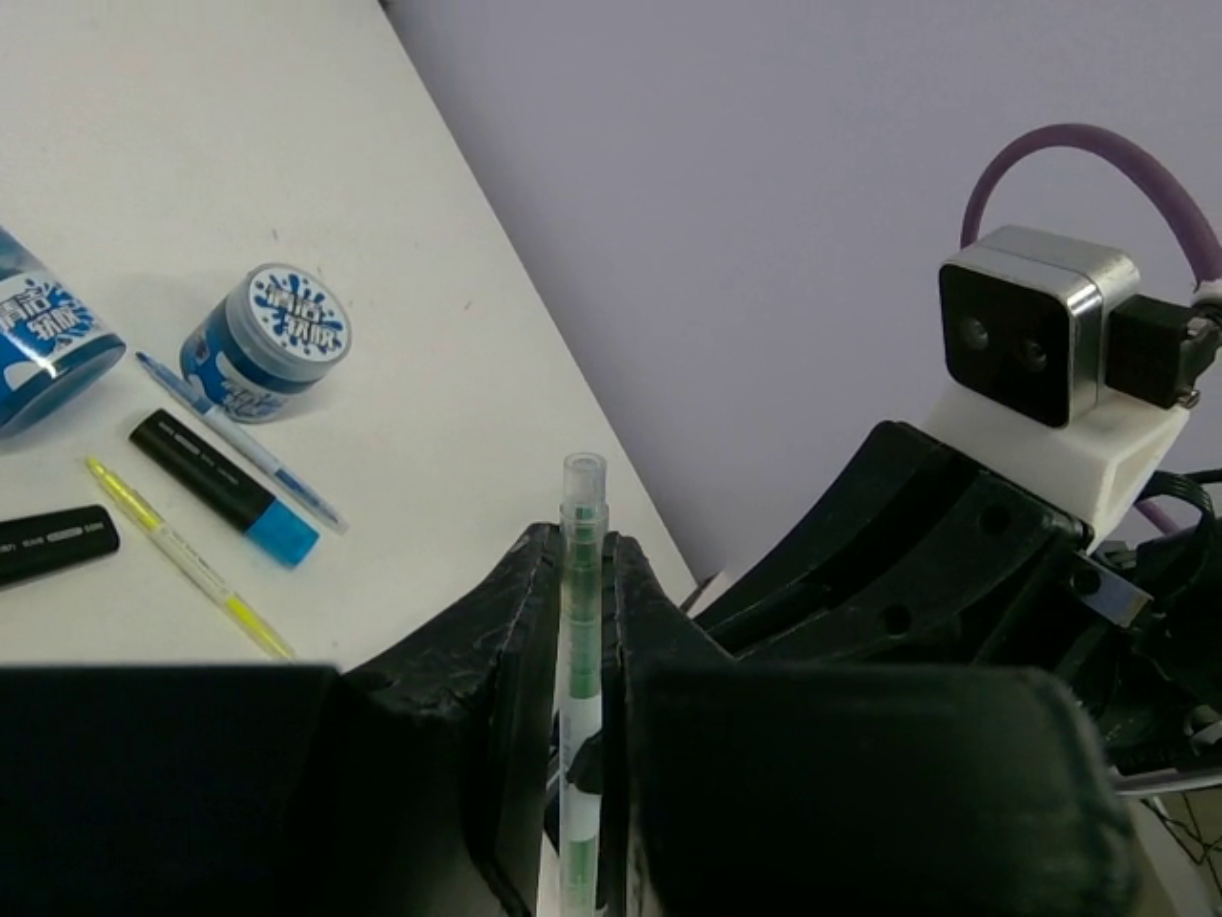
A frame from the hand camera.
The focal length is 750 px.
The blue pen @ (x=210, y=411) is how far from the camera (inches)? 16.0
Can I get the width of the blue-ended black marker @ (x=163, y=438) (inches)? 0.9
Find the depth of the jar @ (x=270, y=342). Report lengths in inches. 14.9
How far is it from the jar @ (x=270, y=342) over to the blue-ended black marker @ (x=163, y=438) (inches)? 2.8
